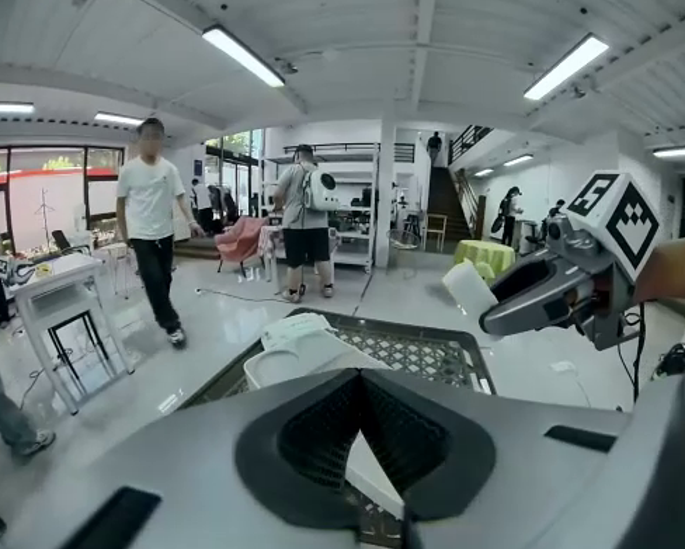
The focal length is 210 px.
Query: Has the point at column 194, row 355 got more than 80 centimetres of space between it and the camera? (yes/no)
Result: Yes
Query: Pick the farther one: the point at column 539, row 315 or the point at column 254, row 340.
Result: The point at column 254, row 340
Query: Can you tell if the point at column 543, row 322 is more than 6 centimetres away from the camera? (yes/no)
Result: Yes
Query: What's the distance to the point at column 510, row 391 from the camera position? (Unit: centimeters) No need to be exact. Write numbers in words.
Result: One hundred three centimetres
